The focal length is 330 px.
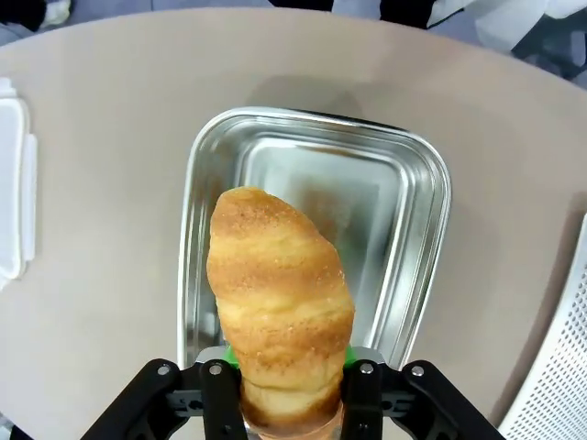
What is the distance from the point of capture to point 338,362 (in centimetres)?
9.9

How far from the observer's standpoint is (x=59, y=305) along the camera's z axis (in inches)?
10.43

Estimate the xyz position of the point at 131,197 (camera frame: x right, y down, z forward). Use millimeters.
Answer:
(-120, -21, 225)

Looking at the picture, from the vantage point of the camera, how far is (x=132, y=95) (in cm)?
20.9

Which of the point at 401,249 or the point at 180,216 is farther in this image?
the point at 180,216

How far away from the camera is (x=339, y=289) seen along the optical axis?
102 mm

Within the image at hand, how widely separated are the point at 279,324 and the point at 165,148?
0.553ft

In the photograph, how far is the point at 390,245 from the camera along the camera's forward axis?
0.653 feet

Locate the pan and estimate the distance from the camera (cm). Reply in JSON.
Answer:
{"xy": [404, 239], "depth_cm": 19.3}

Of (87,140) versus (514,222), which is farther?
(87,140)

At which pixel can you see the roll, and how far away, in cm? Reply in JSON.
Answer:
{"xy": [280, 302], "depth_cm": 9.3}

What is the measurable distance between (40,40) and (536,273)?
1.530ft

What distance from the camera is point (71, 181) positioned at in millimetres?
232

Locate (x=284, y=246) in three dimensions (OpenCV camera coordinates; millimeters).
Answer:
(-3, 6, 97)

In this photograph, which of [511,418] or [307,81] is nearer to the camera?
[307,81]

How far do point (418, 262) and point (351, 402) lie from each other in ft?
0.325

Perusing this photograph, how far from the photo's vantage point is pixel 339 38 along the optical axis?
7.13 inches

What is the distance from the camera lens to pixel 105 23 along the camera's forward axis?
20.0cm

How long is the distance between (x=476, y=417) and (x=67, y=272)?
0.316 m
